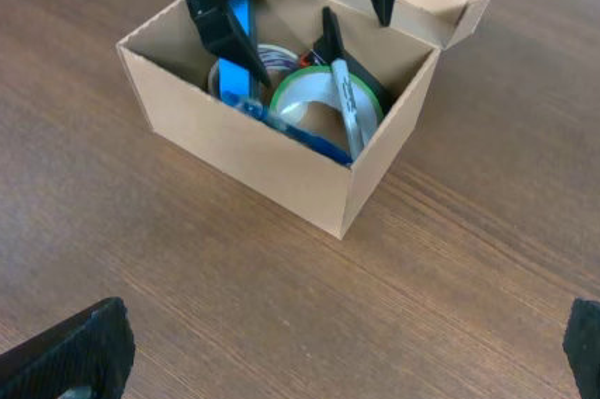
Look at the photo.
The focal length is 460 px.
<question>What is the Euclidean distance from the gripper fingertips to the tan cardboard box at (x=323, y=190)?</question>
<answer>Looks like 22.2cm.</answer>
